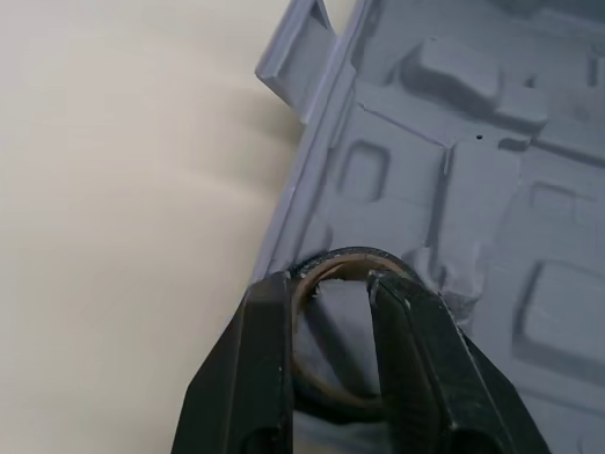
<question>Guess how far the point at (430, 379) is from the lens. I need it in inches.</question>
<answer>2.5 inches</answer>
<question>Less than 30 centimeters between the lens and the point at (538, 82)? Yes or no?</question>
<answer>yes</answer>
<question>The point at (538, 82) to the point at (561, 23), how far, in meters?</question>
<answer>0.041 meters</answer>
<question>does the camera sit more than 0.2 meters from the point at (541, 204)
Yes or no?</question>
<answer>no</answer>
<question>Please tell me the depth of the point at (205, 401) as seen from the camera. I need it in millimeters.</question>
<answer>64 millimeters</answer>
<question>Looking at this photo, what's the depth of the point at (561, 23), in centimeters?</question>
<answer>18.8 centimeters</answer>
